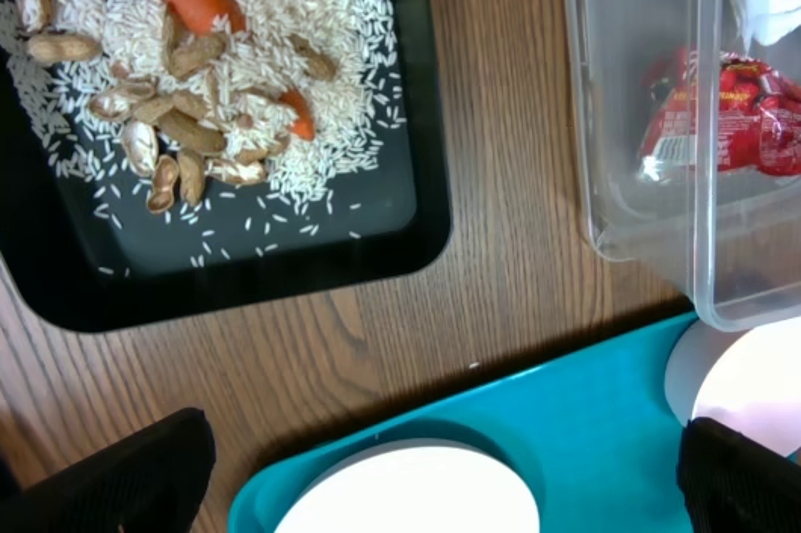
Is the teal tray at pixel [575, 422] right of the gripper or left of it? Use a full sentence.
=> From the hand's current position, the teal tray at pixel [575, 422] is to the right.
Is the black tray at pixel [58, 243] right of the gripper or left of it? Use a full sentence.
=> From the hand's current position, the black tray at pixel [58, 243] is to the left.
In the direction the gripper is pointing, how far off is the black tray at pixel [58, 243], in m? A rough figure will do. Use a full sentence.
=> The gripper's remaining advance to be level with the black tray at pixel [58, 243] is 0.14 m.
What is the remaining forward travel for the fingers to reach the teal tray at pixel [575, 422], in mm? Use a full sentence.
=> Looking down the gripper's axis, the fingertips are behind the teal tray at pixel [575, 422] by 192 mm.
